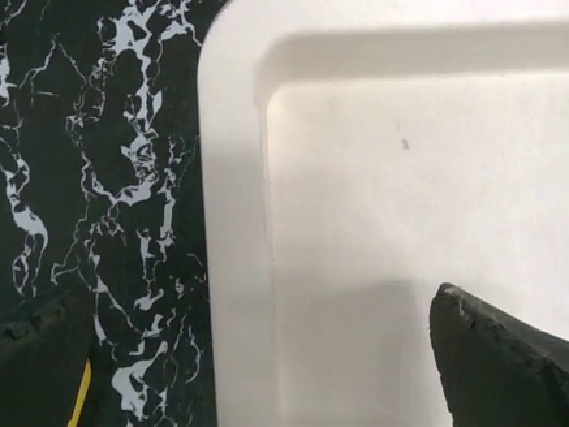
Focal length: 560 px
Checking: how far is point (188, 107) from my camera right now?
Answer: roughly 40.8 cm
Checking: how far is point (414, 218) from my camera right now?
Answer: roughly 16.4 cm
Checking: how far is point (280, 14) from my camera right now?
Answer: roughly 13.0 cm
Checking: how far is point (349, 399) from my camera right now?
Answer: roughly 16.2 cm
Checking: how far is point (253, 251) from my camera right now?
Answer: roughly 13.6 cm
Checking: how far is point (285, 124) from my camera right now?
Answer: roughly 16.6 cm
